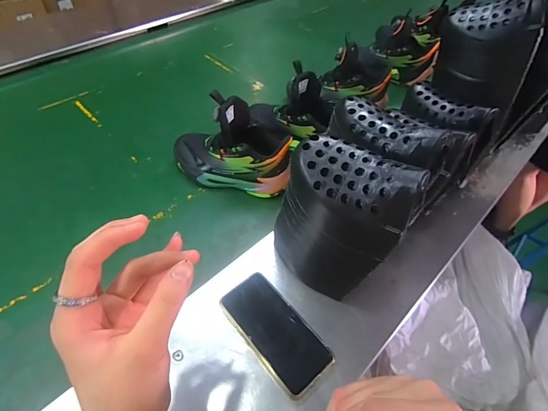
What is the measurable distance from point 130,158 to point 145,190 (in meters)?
0.10

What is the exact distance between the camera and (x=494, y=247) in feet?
3.30

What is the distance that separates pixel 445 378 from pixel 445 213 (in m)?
0.41

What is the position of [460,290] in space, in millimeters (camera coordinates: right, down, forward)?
(583, 265, 1033)

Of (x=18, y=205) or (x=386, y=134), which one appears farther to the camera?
(x=18, y=205)

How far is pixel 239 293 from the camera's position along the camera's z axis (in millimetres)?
467

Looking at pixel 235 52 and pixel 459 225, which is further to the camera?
pixel 235 52

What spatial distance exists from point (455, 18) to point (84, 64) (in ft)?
3.00

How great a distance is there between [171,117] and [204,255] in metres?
0.40

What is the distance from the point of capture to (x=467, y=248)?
107.0cm

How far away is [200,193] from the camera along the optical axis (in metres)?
0.63

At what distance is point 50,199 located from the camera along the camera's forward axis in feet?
1.95

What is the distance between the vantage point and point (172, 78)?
0.92 meters

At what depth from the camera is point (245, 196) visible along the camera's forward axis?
2.095ft

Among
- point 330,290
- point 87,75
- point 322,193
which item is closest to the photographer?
point 322,193

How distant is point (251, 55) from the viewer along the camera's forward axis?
103.9 centimetres

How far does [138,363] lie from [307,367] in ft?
0.93

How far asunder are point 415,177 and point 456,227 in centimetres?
36.6

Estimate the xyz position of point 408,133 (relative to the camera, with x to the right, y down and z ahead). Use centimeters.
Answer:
(15.2, -8.1, 37.3)

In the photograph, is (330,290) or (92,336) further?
(330,290)

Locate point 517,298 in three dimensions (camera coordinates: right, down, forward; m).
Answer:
(0.689, 0.263, 0.939)

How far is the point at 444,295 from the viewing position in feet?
2.68

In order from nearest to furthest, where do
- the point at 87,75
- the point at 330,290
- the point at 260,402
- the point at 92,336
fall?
the point at 92,336 < the point at 260,402 < the point at 330,290 < the point at 87,75
